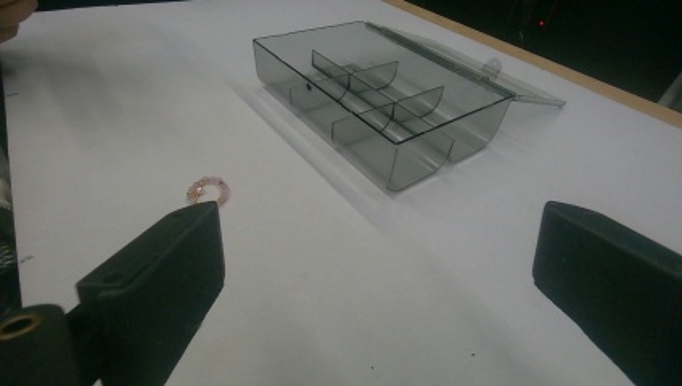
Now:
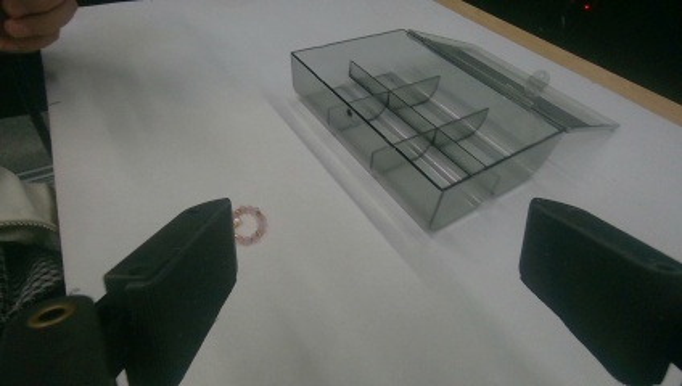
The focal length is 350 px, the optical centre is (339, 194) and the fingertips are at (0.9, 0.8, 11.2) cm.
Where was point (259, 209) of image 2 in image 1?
[222, 179]
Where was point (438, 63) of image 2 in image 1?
[395, 51]
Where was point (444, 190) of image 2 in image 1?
[398, 144]
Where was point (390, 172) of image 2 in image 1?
[352, 145]
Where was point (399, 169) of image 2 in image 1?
[361, 142]
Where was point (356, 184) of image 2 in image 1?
[319, 157]
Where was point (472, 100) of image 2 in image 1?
[429, 85]
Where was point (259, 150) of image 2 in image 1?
[223, 131]
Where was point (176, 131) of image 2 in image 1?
[138, 116]
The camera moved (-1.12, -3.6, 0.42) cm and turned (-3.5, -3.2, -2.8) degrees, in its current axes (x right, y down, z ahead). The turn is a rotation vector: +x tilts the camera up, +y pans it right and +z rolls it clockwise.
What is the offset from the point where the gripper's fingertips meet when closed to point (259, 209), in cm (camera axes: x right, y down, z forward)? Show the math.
Same point in image 1: (222, 179)
Lens distortion: small
Corrected for the turn = (222, 179) rotated by (3.5, 3.2, 2.8) degrees = (244, 153)
Parallax in y = 153 − 209 = -56 px
Pixels from centre = 153 − 194 = -41 px
Depth = (focal length × move down − pixels from centre × move ahead) / parallax = (350 × (-3.6) − (-41) × 0.42) / (-56) = (-1260 − (-17.22)) / (-56) = -1242.78 / (-56) = 22.2 cm
Right of the camera = (x − centre x) × depth / focal length = (259 − 339) × 22.2 / 350 = -5.1 cm
Down from the camera = (y − centre y) × depth / focal length = (209 − 194) × 22.2 / 350 = 1.0 cm
Offset = (right, down, depth) − fingertips = (-5.1, 1.0, 22.2) − (0.9, 0.8, 11.2) = (-6.0, 0.2, 11.0) cm
Between the fingers? no
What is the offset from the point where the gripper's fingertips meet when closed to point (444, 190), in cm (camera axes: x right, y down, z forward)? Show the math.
Same point in image 1: (398, 144)
Lens distortion: small
Corrected for the turn = (398, 144) rotated by (3.5, 3.2, 2.8) degrees = (422, 125)
Parallax in y = 125 − 190 = -65 px
Pixels from centre = 125 − 194 = -69 px
Depth = (focal length × move down − pixels from centre × move ahead) / parallax = (350 × (-3.6) − (-69) × 0.42) / (-65) = (-1260 − (-28.98)) / (-65) = -1231.02 / (-65) = 18.9 cm
Right of the camera = (x − centre x) × depth / focal length = (444 − 339) × 18.9 / 350 = 5.7 cm
Down from the camera = (y − centre y) × depth / focal length = (190 − 194) × 18.9 / 350 = -0.2 cm
Offset = (right, down, depth) − fingertips = (5.7, -0.2, 18.9) − (0.9, 0.8, 11.2) = (4.8, -1.0, 7.7) cm
Between the fingers? no
